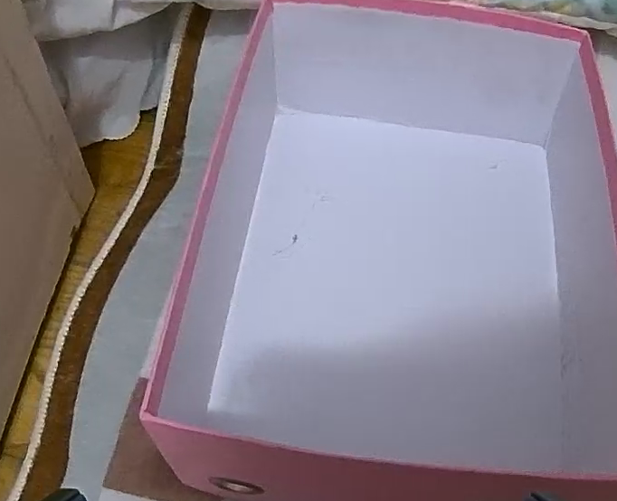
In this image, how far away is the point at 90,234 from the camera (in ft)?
1.497

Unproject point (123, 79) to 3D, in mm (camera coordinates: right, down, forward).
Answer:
(-132, -127, 476)

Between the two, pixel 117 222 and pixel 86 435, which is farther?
pixel 117 222

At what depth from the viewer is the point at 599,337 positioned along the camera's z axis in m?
0.324

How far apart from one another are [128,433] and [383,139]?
0.260 m

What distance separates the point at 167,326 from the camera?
28.9 centimetres

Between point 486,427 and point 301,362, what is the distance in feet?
0.360

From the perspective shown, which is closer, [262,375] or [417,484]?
[417,484]

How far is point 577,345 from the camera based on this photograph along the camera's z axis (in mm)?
357

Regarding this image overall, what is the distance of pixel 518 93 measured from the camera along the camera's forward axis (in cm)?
44.4

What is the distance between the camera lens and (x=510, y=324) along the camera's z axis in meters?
0.397

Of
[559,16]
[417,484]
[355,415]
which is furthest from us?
[559,16]

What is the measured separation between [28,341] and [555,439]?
31.6 centimetres

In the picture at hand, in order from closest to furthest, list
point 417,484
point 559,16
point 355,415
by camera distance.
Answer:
1. point 417,484
2. point 355,415
3. point 559,16

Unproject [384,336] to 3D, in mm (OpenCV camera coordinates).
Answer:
(44, 49, 391)

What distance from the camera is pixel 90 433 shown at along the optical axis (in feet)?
1.210

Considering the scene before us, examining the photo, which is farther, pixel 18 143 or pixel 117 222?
pixel 117 222

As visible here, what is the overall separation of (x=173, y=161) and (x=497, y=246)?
9.05 inches

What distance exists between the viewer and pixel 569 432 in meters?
0.343

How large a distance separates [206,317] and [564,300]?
21.3cm

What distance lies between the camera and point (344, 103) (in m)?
0.467

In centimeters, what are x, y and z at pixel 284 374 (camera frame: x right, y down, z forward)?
(-1.3, 6.9, 38.1)

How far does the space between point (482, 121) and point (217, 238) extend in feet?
0.720
